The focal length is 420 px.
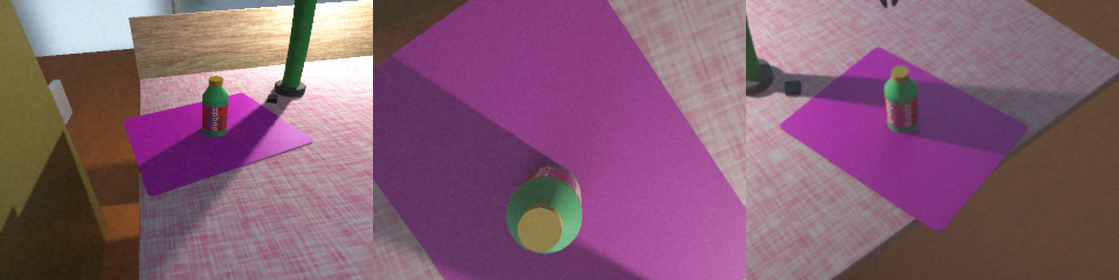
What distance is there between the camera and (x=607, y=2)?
402 mm

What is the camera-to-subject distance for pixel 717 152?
16.06 inches

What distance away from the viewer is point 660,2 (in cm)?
40.2

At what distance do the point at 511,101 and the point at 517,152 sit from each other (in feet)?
0.164

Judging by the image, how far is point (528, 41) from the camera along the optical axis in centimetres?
40.7

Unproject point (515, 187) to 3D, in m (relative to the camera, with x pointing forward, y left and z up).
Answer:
(0.415, 0.043, -0.046)

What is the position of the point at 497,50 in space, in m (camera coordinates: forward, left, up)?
(0.409, 0.059, 0.085)

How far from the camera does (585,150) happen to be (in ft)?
1.347

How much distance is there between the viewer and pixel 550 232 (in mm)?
285

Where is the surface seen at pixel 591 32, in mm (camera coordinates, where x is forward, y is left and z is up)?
(404, -31, 103)

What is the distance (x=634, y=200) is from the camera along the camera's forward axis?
41.1 centimetres

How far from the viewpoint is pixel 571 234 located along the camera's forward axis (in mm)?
318

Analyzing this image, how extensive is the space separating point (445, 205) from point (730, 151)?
0.286 meters

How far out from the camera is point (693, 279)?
0.413m
